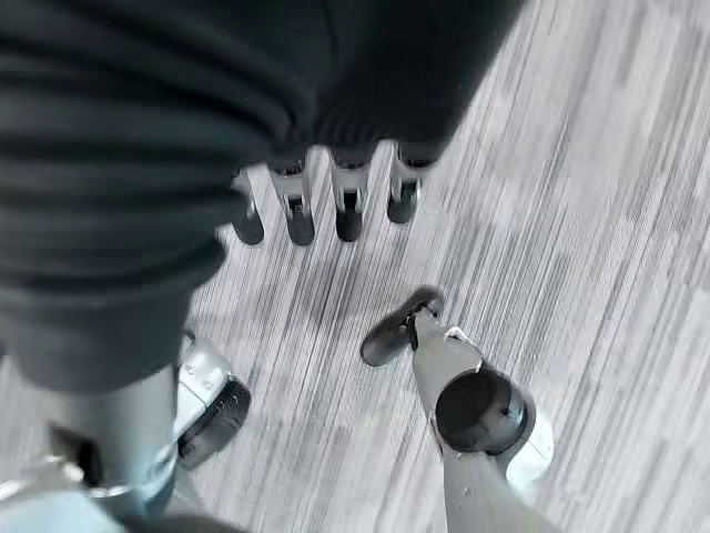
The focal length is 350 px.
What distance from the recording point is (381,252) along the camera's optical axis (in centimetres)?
62.3

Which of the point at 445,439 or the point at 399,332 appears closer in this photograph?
the point at 445,439

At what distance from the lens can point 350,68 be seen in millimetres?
72

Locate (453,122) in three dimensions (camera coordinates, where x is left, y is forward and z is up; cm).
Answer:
(-3.7, 11.4, 5.2)

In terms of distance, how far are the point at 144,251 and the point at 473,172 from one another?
0.628 metres

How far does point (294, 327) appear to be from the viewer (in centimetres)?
64.3

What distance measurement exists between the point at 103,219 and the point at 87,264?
12 millimetres

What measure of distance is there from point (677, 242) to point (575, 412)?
367 millimetres

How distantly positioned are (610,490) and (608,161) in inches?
26.10

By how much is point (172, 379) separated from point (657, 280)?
0.845 metres

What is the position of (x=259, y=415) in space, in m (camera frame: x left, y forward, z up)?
(0.152, 0.671, -0.254)

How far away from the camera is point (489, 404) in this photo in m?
0.331

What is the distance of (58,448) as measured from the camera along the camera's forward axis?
114 mm

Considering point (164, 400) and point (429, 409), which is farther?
point (429, 409)

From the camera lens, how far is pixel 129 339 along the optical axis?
0.290 ft

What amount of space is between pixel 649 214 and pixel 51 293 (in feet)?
2.759

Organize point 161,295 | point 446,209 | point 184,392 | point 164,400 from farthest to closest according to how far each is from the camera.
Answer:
point 446,209
point 184,392
point 164,400
point 161,295

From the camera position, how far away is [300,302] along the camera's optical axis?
636 mm

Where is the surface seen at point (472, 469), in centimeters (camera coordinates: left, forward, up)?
(-12.1, 31.9, -16.9)

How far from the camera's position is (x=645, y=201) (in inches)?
24.53

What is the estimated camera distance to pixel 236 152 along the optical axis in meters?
0.073

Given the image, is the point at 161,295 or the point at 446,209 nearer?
the point at 161,295

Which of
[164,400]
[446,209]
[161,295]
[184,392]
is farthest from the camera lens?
[446,209]
